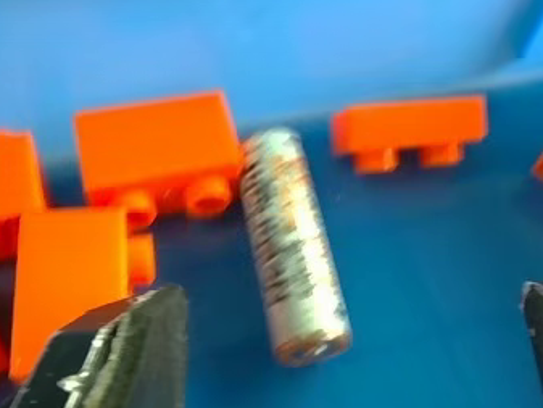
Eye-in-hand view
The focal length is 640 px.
Tell me if point column 311, row 168 is beyond 8.3 centimetres from the camera. Return a boolean. true
Say the depth of point column 392, row 268. (Unit: centimeters) 14.4 centimetres
Depth estimate for point column 424, row 124, please. (Unit: centimeters) 15.4 centimetres
Give me the range from the camera to point column 511, row 50. (Unit: centimeters) 16.4 centimetres
